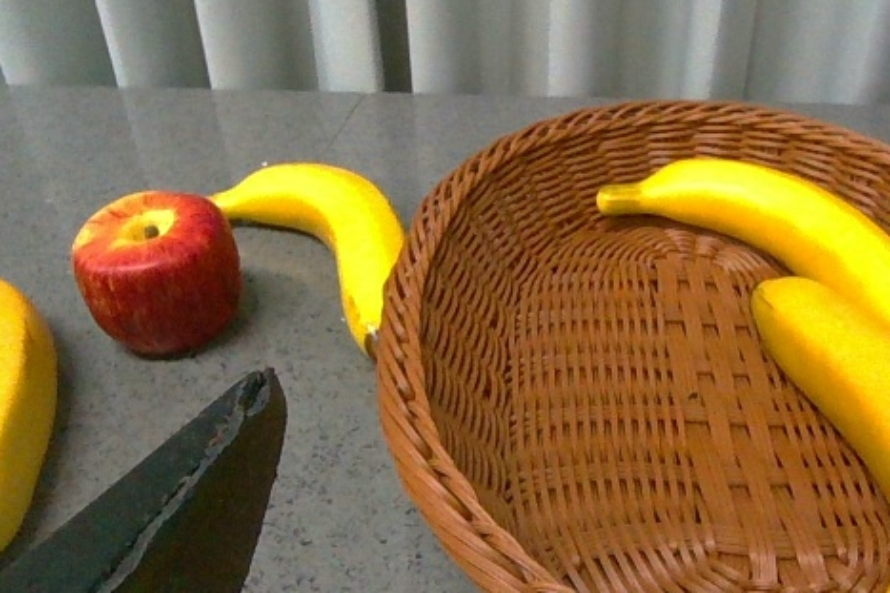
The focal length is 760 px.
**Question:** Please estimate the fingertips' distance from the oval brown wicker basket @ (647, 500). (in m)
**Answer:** From the fingertips, the distance to the oval brown wicker basket @ (647, 500) comes to 0.184 m.

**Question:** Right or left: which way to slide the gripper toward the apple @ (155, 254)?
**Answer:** In the photo, the apple @ (155, 254) is found to the left of the gripper.

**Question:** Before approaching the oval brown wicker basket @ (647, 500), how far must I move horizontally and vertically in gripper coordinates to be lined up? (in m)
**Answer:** The sideways and vertical offset from the gripper's axis to the oval brown wicker basket @ (647, 500) is 0.041 m right and 0.148 m down.

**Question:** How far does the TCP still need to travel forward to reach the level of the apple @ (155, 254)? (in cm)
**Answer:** To be level with the apple @ (155, 254), the gripper must still advance 19.6 cm.

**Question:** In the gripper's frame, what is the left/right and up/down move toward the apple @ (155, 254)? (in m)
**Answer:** The alignment correction needed for the apple @ (155, 254) in the gripper frame is 0.160 m left and 0.108 m down.

